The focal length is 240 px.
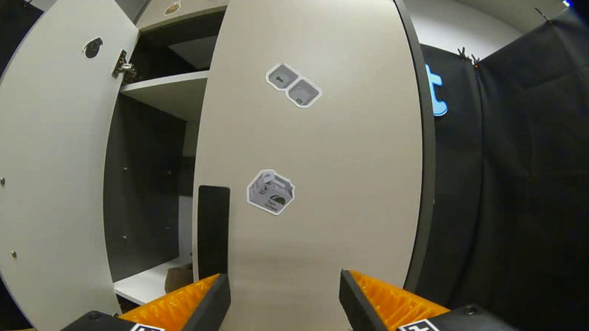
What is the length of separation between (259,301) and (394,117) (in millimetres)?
278

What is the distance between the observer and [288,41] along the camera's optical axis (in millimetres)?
253

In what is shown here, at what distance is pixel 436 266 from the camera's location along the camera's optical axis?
2.385ft

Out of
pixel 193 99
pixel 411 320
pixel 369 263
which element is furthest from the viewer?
pixel 193 99

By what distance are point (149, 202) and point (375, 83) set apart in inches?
20.66

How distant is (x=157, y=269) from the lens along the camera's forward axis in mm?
452

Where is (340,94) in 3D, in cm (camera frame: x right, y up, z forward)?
(5.1, 8.7, 24.4)

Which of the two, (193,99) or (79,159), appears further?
(193,99)

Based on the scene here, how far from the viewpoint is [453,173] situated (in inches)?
29.81

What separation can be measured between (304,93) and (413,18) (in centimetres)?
115.8

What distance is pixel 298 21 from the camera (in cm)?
25.6

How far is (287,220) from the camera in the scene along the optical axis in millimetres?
234

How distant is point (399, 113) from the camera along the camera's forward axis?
0.241 meters

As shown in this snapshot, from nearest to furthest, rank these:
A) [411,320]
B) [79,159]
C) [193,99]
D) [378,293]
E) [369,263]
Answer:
[411,320] < [378,293] < [369,263] < [79,159] < [193,99]

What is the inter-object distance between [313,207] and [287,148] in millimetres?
72

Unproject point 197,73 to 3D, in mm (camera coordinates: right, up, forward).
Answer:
(-164, 182, 356)

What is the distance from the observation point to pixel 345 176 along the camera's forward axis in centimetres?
23.7

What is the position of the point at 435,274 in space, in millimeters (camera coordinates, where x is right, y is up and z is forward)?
(568, -480, 723)

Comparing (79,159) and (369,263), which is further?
(79,159)

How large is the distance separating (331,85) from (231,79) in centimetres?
11.3

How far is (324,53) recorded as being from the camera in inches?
9.83

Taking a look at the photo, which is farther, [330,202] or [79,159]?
[79,159]

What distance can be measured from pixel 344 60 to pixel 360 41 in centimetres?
4.5
